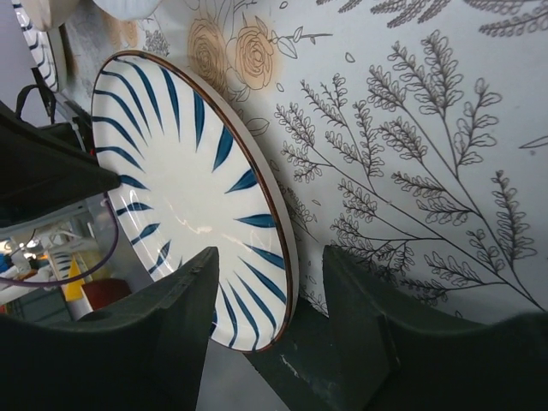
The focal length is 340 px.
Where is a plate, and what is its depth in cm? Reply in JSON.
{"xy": [199, 188], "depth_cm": 21.4}
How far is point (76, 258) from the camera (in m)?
0.778
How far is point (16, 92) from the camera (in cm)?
65.3
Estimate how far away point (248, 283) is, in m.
0.203
